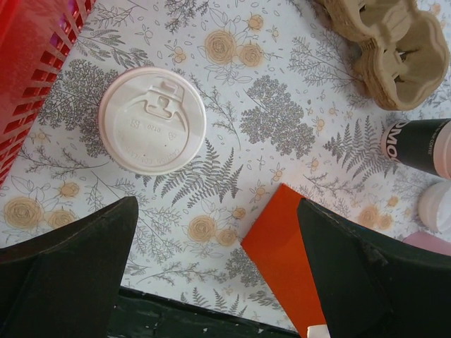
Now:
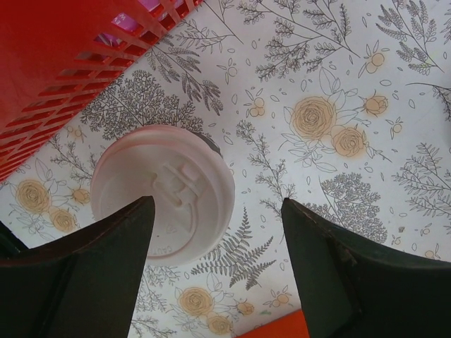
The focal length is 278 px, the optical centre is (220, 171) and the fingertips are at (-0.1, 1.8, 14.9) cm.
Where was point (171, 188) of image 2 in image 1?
[160, 106]
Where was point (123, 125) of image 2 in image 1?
[80, 111]
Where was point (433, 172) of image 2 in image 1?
[309, 54]
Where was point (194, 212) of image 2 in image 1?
[182, 115]
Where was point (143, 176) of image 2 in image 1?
[137, 105]
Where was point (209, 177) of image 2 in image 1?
[183, 84]
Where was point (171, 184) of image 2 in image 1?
[158, 104]
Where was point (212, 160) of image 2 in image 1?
[178, 76]
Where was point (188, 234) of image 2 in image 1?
[185, 133]
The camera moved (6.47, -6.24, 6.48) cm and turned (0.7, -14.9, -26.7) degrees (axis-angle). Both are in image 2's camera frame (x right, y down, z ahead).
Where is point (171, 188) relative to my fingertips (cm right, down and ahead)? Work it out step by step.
Match in image 1: (160, 106)
Lens distortion: small
Without the rotation = (160, 106) rotated by (-0.7, 14.9, 26.7) degrees = (265, 107)
Parallax in x = 265 - 171 = 94 px
Pixels from centre = 265 - 220 = 45 px
Depth = (focal length * move right - pixels from centre * move ahead) / parallax = (278 * 6.47 - 45 * 6.48) / 94 = (1798.66 - 291.6) / 94 = 1507.06 / 94 = 16.0 cm
Right of the camera = (x - centre x) * depth / focal length = (171 - 220) * 16.0 / 278 = -2.8 cm
Down from the camera = (y - centre y) * depth / focal length = (188 - 171) * 16.0 / 278 = 1.0 cm
Offset = (right, down, depth) - fingertips = (-2.8, 1.0, 16.0) - (-0.1, 1.8, 14.9) = (-2.7, -0.8, 1.1) cm
Between the fingers? maybe
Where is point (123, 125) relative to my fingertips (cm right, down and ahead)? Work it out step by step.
Match in image 1: (80, 111)
Lens distortion: small
Without the rotation = (80, 111) rotated by (-0.7, 14.9, 26.7) degrees = (196, 82)
Parallax in x = 196 - 123 = 73 px
Pixels from centre = 196 - 220 = -24 px
Depth = (focal length * move right - pixels from centre * move ahead) / parallax = (278 * 6.47 - (-24) * 6.48) / 73 = (1798.66 - (-155.52)) / 73 = 1954.18 / 73 = 26.8 cm
Right of the camera = (x - centre x) * depth / focal length = (123 - 220) * 26.8 / 278 = -9.4 cm
Down from the camera = (y - centre y) * depth / focal length = (125 - 171) * 26.8 / 278 = -4.4 cm
Offset = (right, down, depth) - fingertips = (-9.4, -4.4, 26.8) - (-0.1, 1.8, 14.9) = (-9.3, -6.2, 11.9) cm
Between the fingers? no
